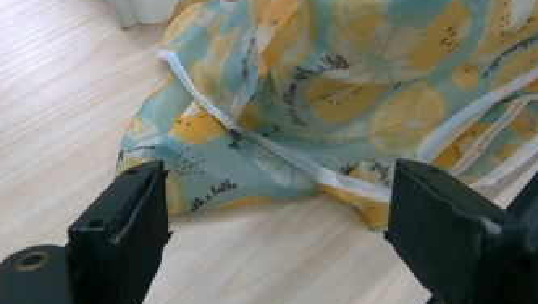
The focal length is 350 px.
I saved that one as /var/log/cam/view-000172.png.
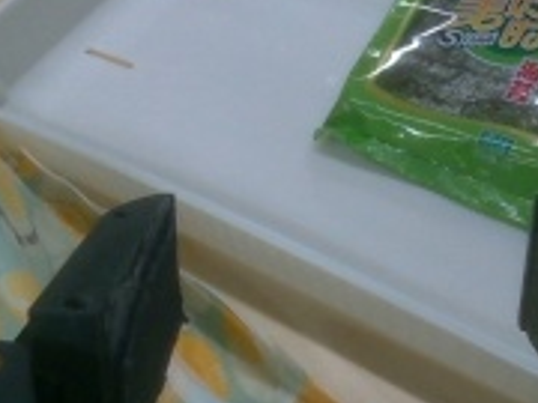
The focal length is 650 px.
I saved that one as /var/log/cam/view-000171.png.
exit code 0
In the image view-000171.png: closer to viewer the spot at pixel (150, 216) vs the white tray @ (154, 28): the spot at pixel (150, 216)
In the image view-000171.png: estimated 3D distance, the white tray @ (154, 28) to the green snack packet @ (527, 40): 19.0 cm
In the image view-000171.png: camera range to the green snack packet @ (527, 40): 25.3 cm
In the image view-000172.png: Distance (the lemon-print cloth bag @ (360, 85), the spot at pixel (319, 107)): 2.0 cm
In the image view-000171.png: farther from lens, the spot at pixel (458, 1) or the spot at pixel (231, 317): the spot at pixel (458, 1)
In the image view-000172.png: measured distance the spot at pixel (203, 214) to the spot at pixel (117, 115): 8.9 cm
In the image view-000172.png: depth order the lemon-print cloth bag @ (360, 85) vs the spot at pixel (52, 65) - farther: the spot at pixel (52, 65)
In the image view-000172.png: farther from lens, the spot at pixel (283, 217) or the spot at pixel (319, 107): the spot at pixel (283, 217)
